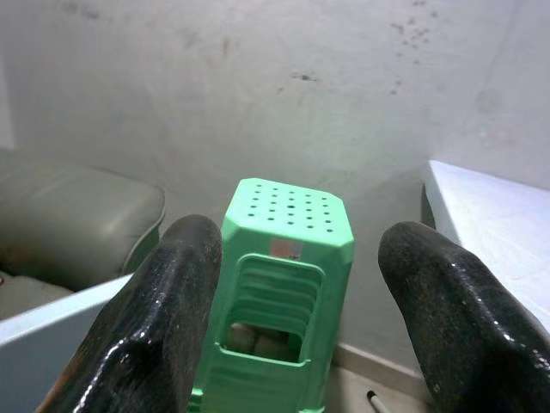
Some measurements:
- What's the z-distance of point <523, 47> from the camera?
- approx. 79.1 cm
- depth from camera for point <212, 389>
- approx. 81.4 cm
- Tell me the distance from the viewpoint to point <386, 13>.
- approx. 79.9 cm
